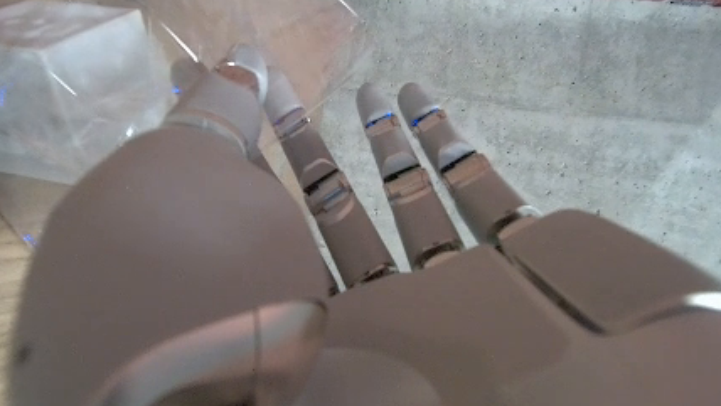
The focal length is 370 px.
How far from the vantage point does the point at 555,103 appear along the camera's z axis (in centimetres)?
75.5

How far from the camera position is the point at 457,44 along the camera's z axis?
0.78 meters

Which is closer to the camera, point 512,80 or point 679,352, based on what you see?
point 679,352

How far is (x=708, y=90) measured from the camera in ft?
2.41

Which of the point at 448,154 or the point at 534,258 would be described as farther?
the point at 448,154

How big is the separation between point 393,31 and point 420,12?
66 mm

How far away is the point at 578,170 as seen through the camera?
746 millimetres

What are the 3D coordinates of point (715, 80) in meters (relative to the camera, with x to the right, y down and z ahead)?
(0.661, -0.213, 0.735)

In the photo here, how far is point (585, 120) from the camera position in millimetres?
750

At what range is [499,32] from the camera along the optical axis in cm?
77.0

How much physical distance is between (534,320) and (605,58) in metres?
0.87

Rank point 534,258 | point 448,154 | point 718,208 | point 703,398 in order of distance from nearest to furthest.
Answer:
1. point 703,398
2. point 534,258
3. point 448,154
4. point 718,208

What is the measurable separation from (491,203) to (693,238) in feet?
2.79

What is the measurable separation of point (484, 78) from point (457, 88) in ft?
0.18

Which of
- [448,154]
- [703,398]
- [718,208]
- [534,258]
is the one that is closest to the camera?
[703,398]

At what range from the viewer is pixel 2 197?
15.5 centimetres

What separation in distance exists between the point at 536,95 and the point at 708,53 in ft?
1.03

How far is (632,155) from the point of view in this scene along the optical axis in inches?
29.15

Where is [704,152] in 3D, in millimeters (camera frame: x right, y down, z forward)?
(635, -88, 731)

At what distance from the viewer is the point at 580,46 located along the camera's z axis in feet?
2.48

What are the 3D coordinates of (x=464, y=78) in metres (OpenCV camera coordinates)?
(0.209, -0.235, 0.771)

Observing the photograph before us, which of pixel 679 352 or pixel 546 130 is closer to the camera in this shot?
pixel 679 352

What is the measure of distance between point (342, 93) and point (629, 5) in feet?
1.86
